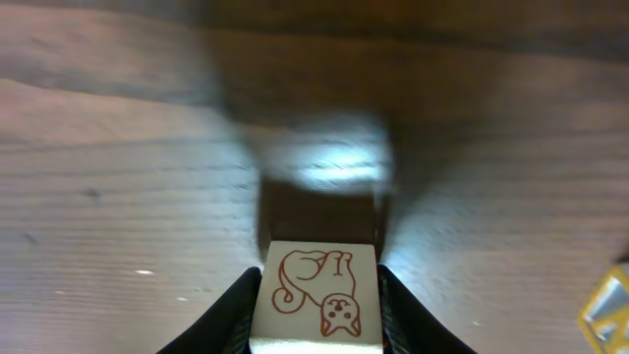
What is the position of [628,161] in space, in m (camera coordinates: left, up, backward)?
(-0.070, 0.003, -0.070)

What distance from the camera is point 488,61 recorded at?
0.06 metres

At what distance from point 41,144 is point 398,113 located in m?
0.09

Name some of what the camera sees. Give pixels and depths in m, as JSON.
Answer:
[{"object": "cream block", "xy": [318, 294], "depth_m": 0.081}]

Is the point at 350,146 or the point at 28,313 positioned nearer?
the point at 350,146

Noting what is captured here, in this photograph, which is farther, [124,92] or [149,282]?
[149,282]

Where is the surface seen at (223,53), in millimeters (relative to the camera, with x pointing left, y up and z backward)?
(18, 25, -64)

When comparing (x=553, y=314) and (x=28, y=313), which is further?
(x=28, y=313)

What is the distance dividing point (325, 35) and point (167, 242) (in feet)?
0.26

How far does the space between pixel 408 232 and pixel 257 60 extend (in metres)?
0.06

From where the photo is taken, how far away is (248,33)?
62mm

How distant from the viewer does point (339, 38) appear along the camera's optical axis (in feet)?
0.20

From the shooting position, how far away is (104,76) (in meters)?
0.07

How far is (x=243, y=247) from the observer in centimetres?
9.9

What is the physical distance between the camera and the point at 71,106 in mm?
75

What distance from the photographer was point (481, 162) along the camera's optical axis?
74 mm

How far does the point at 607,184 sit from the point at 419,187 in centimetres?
4.3

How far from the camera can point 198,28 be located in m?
0.06
